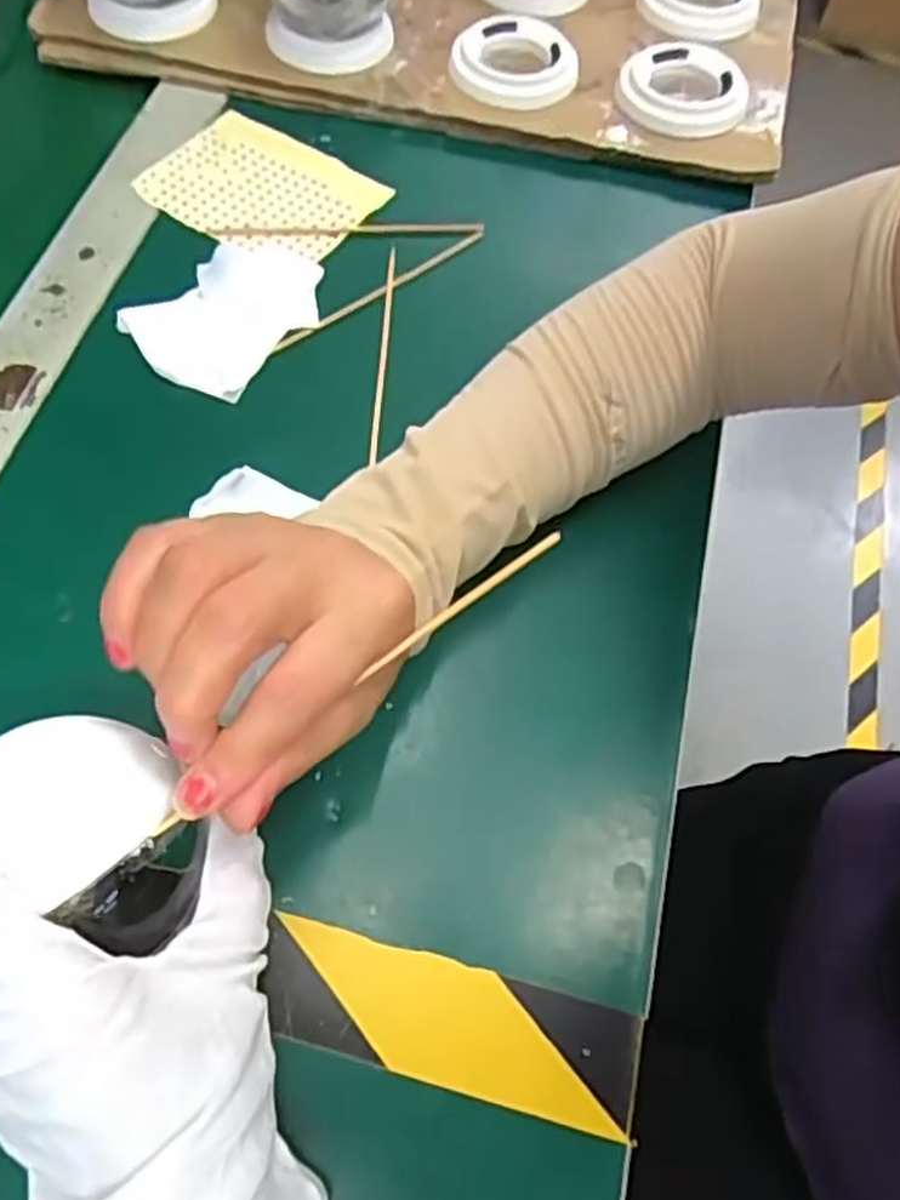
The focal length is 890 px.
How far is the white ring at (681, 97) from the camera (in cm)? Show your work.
Opposite edges: (614, 91), (749, 91)
Physical size ≈ 7.5 cm
Apparent size = 749 - 614 = 135 px
Distance from the camera = focal length · physical size / apparent size = 890 · 7.5 / 135 = 49.4 cm
